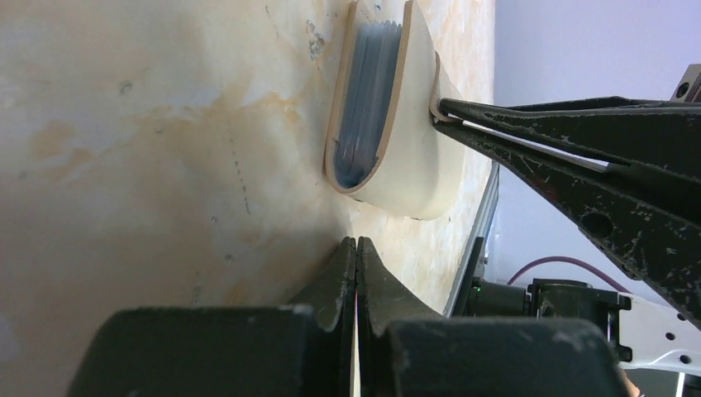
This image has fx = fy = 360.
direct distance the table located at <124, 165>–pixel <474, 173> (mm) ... 409
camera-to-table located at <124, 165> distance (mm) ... 69
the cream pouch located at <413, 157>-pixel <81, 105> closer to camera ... pixel <81, 105>
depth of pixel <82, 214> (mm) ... 63
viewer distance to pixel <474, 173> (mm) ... 431
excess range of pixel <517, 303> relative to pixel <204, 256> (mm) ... 299
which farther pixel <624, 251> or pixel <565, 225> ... pixel <565, 225>
